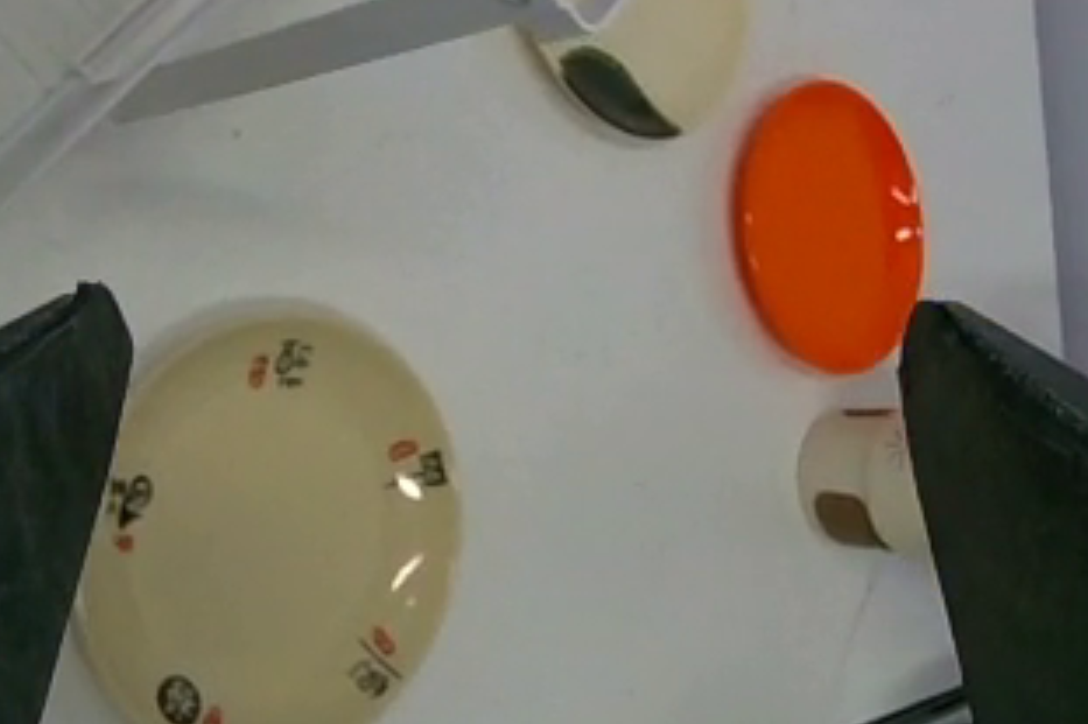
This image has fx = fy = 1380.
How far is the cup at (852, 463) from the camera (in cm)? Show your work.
Real size ≈ 6.7 cm
Edge pixels: (841, 412), (871, 548)
Size in the image = √((871 - 841)² + (548 - 412)²) = 139 px
Depth = focal length · real size / size in the image = 1380 · 6.7 / 139 = 66.5 cm
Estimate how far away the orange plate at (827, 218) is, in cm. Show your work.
Real size ≈ 15.0 cm
Edge pixels: (829, 82), (829, 368)
Size in the image = 368 - 82 = 286 px
Depth = focal length · real size / size in the image = 1380 · 15.0 / 286 = 72.4 cm
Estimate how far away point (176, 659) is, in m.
0.443
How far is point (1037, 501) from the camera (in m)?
0.108
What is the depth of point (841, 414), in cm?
70.1
